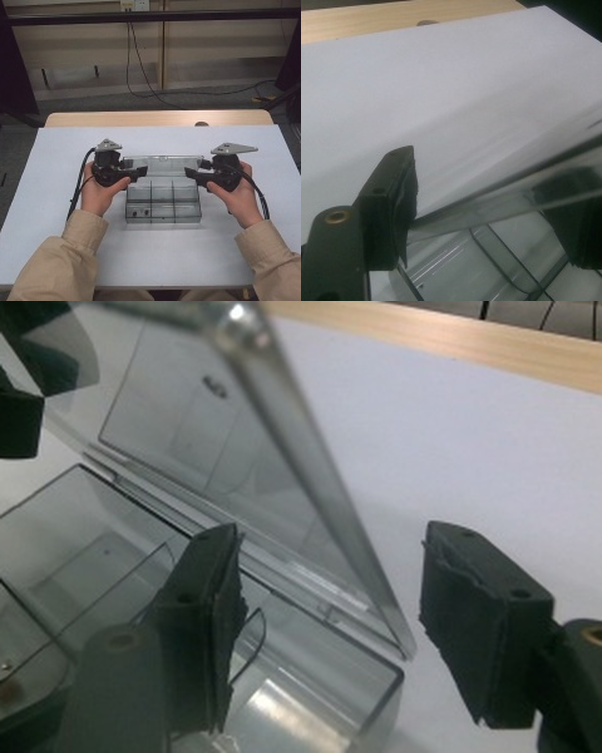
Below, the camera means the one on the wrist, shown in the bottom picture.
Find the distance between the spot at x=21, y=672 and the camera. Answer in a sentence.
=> From the look of it, the spot at x=21, y=672 is 7.7 inches from the camera.
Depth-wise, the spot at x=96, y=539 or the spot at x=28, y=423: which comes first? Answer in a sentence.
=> Of the spot at x=28, y=423 and the spot at x=96, y=539, the one nearer the lens is the spot at x=28, y=423.
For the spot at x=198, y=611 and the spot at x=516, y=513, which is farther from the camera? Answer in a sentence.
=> Between the spot at x=516, y=513 and the spot at x=198, y=611, the one that lies farther from the camera is the spot at x=516, y=513.
